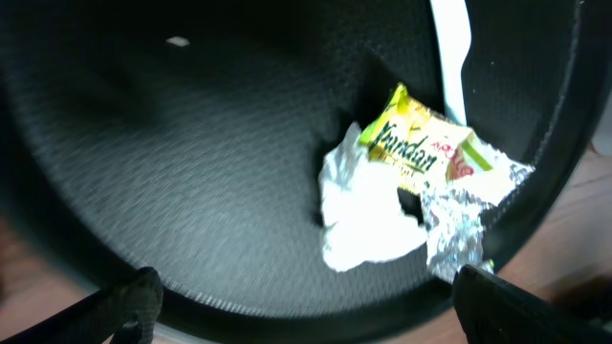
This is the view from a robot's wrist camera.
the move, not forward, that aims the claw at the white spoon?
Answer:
right: 8.2 cm / up: 7.3 cm
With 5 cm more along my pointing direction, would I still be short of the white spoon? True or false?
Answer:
true
